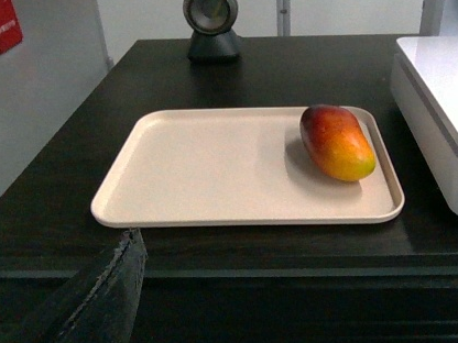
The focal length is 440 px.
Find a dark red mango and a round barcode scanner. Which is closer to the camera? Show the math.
Dark red mango: at (337, 143), depth ~ 44.2 cm
Round barcode scanner: at (213, 19), depth ~ 75.2 cm
Compare the depths: 44.2 < 75.2
Closer: dark red mango
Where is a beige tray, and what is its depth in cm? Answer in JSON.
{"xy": [215, 176], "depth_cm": 48.4}
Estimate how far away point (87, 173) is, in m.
0.497
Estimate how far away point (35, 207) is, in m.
0.445
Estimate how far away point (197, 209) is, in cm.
43.7
